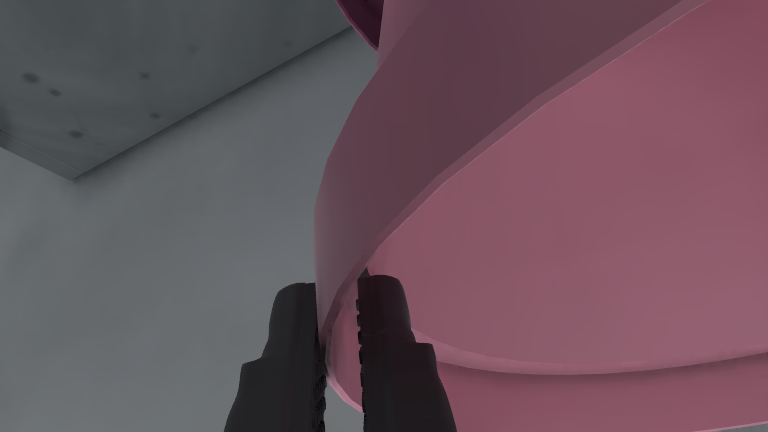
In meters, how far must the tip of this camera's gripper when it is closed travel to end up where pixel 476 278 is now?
0.091

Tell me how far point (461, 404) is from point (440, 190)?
0.077 m

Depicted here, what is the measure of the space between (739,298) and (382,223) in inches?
9.10

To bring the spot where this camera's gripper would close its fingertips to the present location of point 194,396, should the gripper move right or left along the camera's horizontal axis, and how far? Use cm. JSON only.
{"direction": "left", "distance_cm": 13.0}

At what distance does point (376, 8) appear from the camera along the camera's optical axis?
1.010 ft

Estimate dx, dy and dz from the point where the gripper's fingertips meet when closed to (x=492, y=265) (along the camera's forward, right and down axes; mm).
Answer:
(87, 53, -5)

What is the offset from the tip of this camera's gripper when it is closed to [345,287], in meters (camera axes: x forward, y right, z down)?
(-0.060, 0.005, -0.012)

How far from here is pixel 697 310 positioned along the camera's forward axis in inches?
10.64

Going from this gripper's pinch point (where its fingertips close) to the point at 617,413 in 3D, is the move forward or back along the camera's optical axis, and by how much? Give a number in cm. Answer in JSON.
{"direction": "forward", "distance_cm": 9.5}

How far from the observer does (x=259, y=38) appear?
551mm

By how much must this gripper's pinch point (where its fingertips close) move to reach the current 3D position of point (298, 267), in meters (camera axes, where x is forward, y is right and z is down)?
(0.311, -0.052, 0.014)

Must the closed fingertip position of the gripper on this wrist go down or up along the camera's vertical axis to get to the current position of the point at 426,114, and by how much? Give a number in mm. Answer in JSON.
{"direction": "up", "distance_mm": 37}

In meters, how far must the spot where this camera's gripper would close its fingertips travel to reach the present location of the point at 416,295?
0.049

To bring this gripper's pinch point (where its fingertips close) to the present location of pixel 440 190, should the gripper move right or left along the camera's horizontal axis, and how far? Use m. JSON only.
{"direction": "right", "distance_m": 0.032}

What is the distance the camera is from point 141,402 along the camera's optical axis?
508 mm

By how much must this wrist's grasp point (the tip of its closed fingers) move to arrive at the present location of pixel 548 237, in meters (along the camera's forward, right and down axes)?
(0.108, 0.080, -0.015)

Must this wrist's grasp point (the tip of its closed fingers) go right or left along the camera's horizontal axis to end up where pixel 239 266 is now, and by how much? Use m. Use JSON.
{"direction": "left", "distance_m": 0.103}

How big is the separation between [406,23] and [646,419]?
0.669 ft

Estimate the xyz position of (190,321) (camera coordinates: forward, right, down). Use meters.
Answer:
(0.515, -0.153, 0.084)

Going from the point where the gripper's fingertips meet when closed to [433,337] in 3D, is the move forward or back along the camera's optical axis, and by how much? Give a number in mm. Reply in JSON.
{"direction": "forward", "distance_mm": 49}
